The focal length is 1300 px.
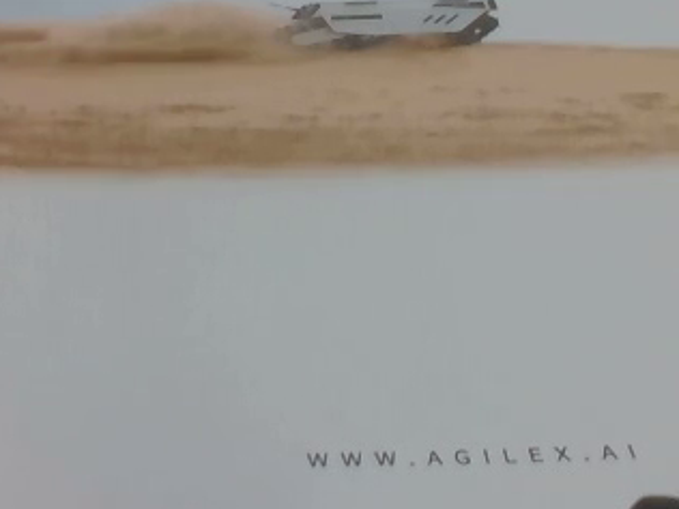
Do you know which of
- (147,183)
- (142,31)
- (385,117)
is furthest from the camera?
(142,31)

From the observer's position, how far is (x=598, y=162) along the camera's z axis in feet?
0.93

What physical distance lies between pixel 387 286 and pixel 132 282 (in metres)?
0.05

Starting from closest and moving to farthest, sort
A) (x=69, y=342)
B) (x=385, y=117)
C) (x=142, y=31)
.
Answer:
(x=69, y=342) → (x=385, y=117) → (x=142, y=31)

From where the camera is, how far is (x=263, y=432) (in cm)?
21.6

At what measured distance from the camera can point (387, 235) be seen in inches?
10.21

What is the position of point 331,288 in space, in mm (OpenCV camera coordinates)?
(-1, 6, 245)

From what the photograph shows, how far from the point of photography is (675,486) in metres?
0.21

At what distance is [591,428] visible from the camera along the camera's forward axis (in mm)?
222

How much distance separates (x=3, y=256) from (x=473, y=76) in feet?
0.40

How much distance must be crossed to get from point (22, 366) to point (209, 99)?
94 mm

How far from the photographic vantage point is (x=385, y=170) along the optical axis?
277 millimetres

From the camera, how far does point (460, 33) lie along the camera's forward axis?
32.5 cm

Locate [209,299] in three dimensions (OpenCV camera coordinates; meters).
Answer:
(-0.024, 0.008, 0.241)

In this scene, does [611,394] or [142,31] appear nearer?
[611,394]

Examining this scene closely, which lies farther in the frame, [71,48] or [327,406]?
[71,48]

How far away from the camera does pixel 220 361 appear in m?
0.23

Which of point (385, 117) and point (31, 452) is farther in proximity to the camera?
point (385, 117)

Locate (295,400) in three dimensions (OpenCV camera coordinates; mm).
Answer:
(-7, 25, 222)

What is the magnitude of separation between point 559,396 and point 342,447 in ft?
0.13

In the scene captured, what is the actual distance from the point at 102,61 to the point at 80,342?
99 mm

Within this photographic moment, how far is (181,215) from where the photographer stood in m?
0.26

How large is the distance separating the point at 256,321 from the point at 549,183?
7.4 cm
